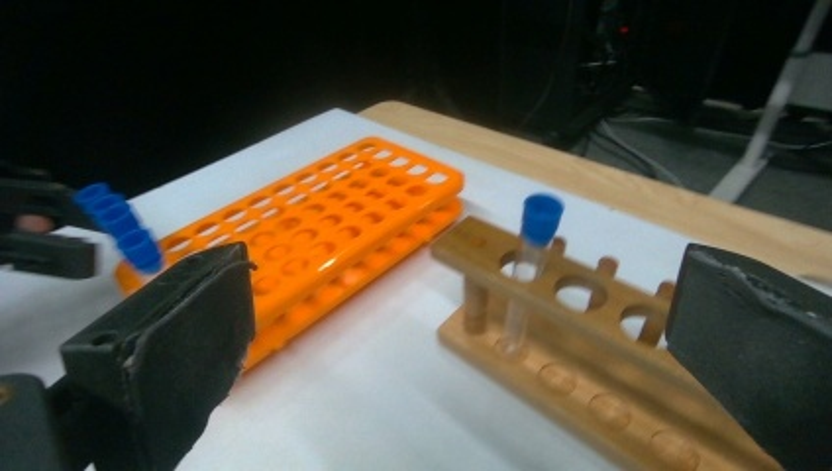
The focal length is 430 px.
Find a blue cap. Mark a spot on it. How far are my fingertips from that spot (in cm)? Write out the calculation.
Where the fingertips would meet: pixel (448, 259), depth ≈ 11.2 cm
Blue cap: pixel (542, 205), depth ≈ 17.7 cm
Forward = object depth - fingertip depth = 17.7 - 11.2 = 6.5 cm
Right of the fingertips ≈ 4.4 cm
Down from the fingertips ≈ -1.9 cm
Total distance = √(forward² + right² + down²) = √(6.5² + 4.4² + (-1.9)²) = 8.1 cm
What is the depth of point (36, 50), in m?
0.804
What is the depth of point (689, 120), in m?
1.452
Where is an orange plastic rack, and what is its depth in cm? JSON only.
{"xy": [328, 226], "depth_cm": 31.5}
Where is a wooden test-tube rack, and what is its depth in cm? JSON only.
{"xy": [601, 379], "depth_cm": 23.1}
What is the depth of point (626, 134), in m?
1.765
